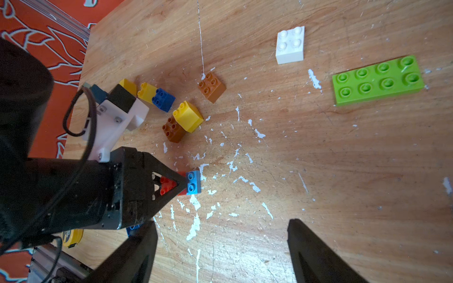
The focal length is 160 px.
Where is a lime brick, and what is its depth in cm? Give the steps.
Location: (392, 78)
Opposite edges: (374, 64), (381, 98)
Span in the image = sqrt((381 - 374)^2 + (98 - 64)^2) = 35 px
True span: about 3.3 cm
Depth = focal length * true span / span in the image = 160 * 3.3 / 35 = 15.1 cm
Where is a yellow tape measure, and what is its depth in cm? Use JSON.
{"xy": [71, 237], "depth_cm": 35.7}
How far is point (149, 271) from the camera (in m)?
0.088
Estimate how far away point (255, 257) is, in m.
0.186
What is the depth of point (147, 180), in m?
0.173
